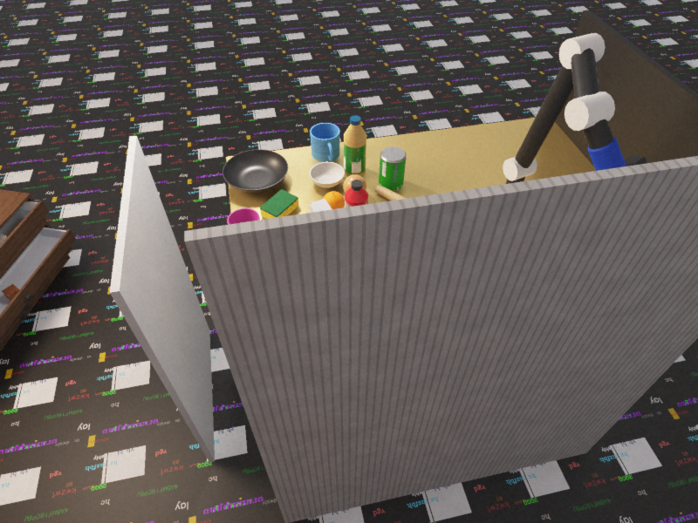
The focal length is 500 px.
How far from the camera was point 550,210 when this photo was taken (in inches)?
30.38

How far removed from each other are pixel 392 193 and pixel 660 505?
1.479 meters

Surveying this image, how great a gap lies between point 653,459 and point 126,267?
1945mm

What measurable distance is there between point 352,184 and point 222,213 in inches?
64.07

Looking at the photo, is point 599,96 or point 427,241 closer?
point 427,241

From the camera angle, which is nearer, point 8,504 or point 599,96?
point 599,96

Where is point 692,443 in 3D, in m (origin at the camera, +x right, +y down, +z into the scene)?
(1.315, 0.697, 1.902)

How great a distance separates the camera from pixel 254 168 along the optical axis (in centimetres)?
152.3

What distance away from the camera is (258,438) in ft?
3.793

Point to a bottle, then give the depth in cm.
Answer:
[354,148], 141.8 cm

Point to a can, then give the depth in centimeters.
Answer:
[392,168], 139.4 centimeters

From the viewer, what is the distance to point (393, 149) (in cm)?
141.3

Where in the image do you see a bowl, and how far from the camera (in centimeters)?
(255, 170), 151.8 centimeters

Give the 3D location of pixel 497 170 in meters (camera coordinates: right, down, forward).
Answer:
(0.457, -0.280, 1.526)

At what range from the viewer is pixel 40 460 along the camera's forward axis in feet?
6.087

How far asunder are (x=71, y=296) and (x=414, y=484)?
1.780 m

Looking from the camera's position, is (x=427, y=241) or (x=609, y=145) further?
(x=609, y=145)

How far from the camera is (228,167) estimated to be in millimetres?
1483

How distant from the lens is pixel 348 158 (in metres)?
1.451

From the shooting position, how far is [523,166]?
4.248 ft

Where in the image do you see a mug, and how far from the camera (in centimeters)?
(325, 146), 151.0 centimeters
